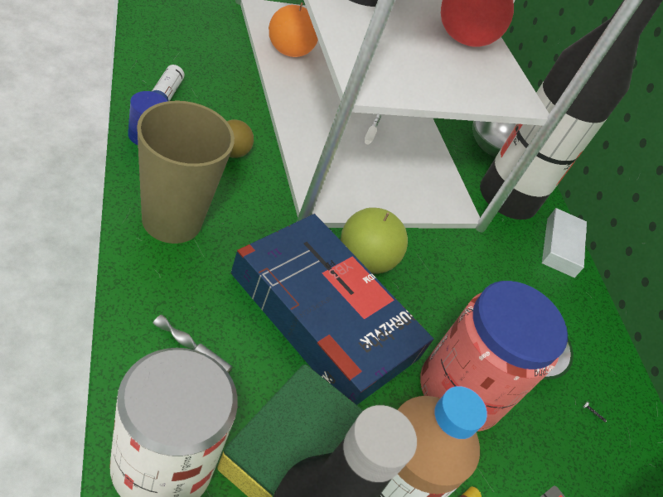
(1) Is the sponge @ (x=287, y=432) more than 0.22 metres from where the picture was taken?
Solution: Yes.
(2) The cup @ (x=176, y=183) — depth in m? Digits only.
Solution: 0.566
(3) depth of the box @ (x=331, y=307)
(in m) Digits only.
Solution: 0.597
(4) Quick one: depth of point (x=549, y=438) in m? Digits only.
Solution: 0.619
